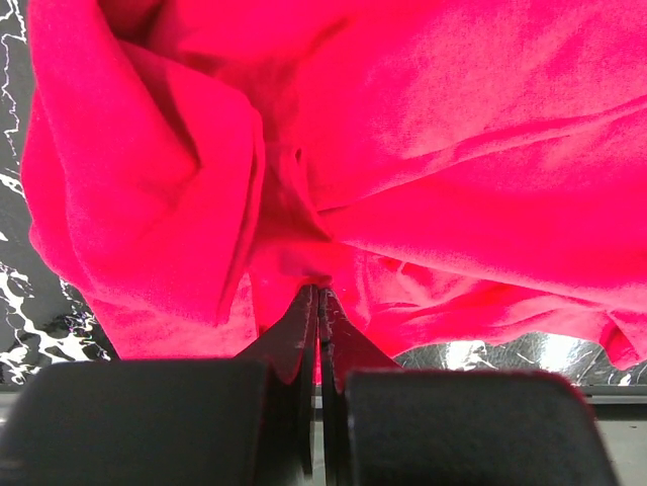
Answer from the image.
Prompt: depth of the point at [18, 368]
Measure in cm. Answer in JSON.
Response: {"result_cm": 3.3}

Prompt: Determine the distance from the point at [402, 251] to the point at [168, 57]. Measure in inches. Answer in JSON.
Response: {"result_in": 4.4}

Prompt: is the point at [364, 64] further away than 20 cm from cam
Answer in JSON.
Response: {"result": false}

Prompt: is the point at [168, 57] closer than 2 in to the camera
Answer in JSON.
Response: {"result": false}

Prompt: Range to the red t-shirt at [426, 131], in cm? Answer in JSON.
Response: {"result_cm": 14.7}

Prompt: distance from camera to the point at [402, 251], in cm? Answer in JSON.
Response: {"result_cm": 16.2}

